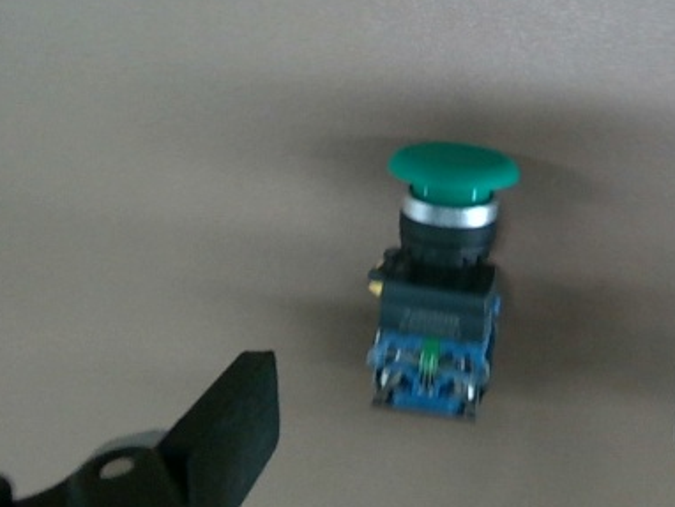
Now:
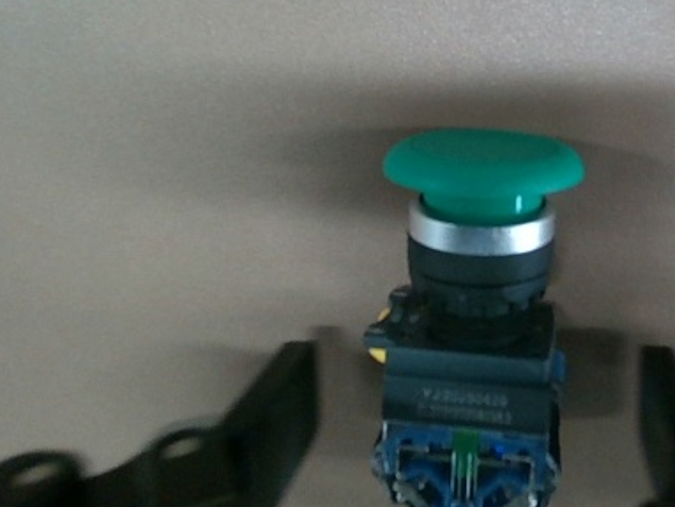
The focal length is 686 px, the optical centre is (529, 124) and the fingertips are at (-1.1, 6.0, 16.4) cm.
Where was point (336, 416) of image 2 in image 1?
[343, 330]
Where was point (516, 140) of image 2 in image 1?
[477, 151]
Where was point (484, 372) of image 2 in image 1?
[445, 302]
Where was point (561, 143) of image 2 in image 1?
[507, 156]
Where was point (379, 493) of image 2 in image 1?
[371, 382]
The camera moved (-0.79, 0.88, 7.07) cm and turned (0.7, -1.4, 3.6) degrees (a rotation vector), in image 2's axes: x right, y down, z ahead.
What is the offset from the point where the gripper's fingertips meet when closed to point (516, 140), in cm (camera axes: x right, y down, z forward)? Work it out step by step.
Same point in image 1: (477, 151)
Lens distortion: small
Corrected for the turn = (477, 151) rotated by (-0.7, 1.4, -3.6) degrees = (496, 162)
Disparity in y = 162 - 140 = 22 px
Pixels from centre = 162 - 124 = 38 px
Depth = (focal length * move down - pixels from centre * move ahead) / disparity = (686 * 0.88 - 38 * 7.07) / 22 = (603.68 - 268.66) / 22 = 335.02 / 22 = 15.2 cm
Right of the camera = (x - centre x) * depth / focal length = (516 - 529) * 15.2 / 686 = -0.3 cm
Down from the camera = (y - centre y) * depth / focal length = (140 - 124) * 15.2 / 686 = 0.4 cm
Offset = (right, down, depth) - fingertips = (-0.3, 0.4, 15.2) - (-1.1, 6.0, 16.4) = (0.8, -5.6, -1.2) cm
Between the fingers? no
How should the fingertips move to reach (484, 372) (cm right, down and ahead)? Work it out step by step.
Same point in image 1: (445, 302)
Lens distortion: small
Corrected for the turn = (445, 302) rotated by (-0.7, 1.4, -3.6) degrees = (473, 315)
Disparity in y = 315 - 372 = -57 px
Pixels from centre = 315 - 124 = 191 px
Depth = (focal length * move down - pixels from centre * move ahead) / disparity = (686 * 0.88 - 191 * 7.07) / (-57) = (603.68 - 1350.37) / (-57) = -746.69 / (-57) = 13.1 cm
Right of the camera = (x - centre x) * depth / focal length = (484 - 529) * 13.1 / 686 = -0.9 cm
Down from the camera = (y - centre y) * depth / focal length = (372 - 124) * 13.1 / 686 = 4.7 cm
Offset = (right, down, depth) - fingertips = (-0.9, 4.7, 13.1) - (-1.1, 6.0, 16.4) = (0.2, -1.3, -3.3) cm
Between the fingers? maybe
